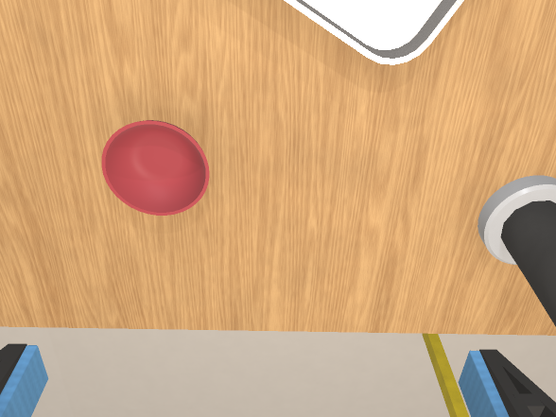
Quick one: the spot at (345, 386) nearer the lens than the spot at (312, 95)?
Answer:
No
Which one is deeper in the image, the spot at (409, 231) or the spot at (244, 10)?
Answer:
The spot at (409, 231)
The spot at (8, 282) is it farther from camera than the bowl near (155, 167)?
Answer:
Yes
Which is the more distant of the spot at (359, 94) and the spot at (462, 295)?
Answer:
The spot at (462, 295)
